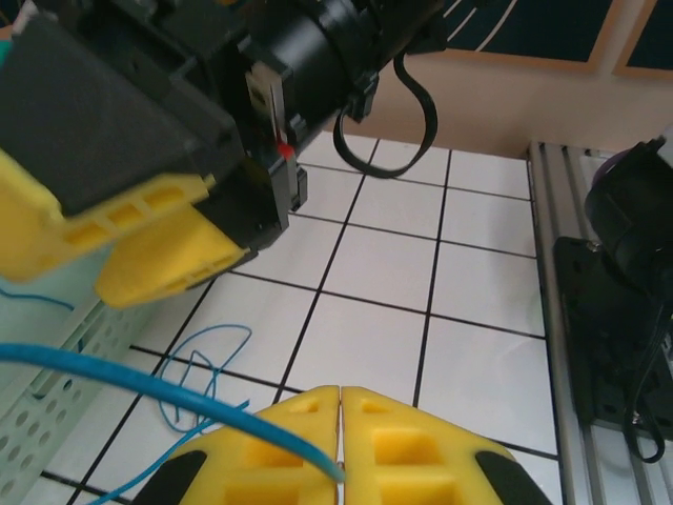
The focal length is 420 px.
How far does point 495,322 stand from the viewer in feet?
1.179

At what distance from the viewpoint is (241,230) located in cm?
18.9

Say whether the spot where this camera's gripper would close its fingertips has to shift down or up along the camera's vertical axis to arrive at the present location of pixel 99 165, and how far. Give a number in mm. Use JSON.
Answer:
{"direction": "up", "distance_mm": 56}

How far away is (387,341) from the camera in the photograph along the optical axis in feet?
1.133

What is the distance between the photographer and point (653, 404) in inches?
11.64

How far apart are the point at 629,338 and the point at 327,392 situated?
32.7 cm

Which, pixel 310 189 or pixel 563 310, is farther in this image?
pixel 310 189

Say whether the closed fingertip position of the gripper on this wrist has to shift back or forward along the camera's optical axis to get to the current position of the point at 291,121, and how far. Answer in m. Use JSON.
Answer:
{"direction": "forward", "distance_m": 0.046}

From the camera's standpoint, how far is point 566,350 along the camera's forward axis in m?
0.337

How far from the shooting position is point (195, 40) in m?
0.117

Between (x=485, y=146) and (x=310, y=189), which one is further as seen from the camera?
(x=485, y=146)

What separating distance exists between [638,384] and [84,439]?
39.0cm

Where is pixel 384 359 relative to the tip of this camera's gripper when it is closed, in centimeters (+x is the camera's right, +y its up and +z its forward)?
(3.8, -4.9, 23.9)

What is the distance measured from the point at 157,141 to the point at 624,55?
586 millimetres

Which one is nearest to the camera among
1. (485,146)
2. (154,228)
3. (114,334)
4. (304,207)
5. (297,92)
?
(297,92)

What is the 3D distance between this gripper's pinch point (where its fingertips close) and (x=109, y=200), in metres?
0.075

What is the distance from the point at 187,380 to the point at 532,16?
542 millimetres

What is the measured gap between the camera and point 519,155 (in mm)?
602

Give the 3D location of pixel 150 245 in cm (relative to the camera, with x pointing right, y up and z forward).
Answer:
(-8.2, 0.4, 18.5)

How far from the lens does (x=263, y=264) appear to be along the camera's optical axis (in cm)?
40.8

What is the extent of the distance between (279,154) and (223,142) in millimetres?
37

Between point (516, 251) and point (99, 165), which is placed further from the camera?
point (516, 251)

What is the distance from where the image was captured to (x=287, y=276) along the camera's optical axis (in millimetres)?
396

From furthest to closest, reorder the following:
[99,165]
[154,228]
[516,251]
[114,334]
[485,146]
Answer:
[485,146], [516,251], [114,334], [154,228], [99,165]

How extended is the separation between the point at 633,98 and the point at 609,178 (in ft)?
1.066

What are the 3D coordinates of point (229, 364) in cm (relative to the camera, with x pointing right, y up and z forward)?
(-8.3, -8.7, 32.8)

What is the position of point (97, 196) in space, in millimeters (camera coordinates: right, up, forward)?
(-57, 14, 100)
